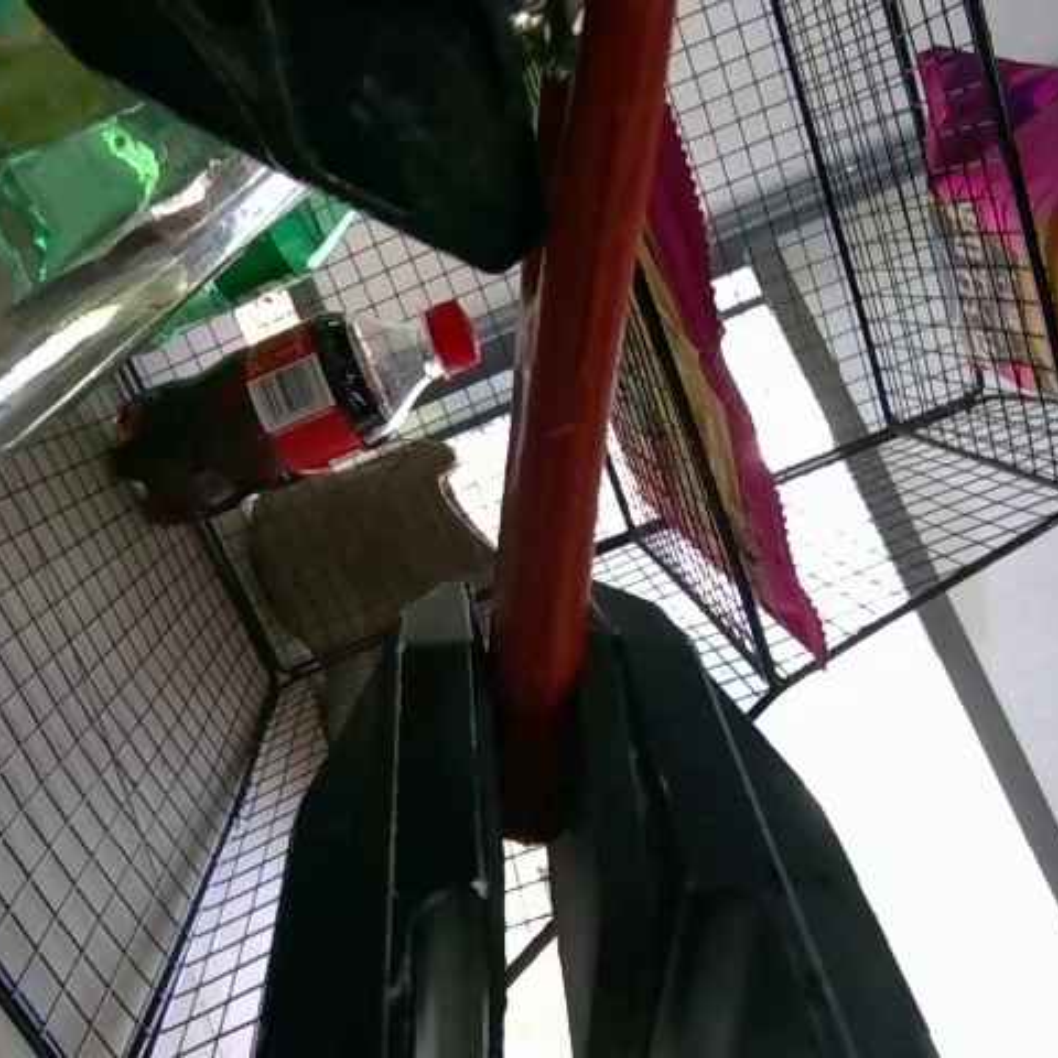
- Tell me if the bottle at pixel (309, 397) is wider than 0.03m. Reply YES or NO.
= YES
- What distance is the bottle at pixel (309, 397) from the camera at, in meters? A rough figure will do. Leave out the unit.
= 0.34
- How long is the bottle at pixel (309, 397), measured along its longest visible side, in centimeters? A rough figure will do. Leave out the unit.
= 15
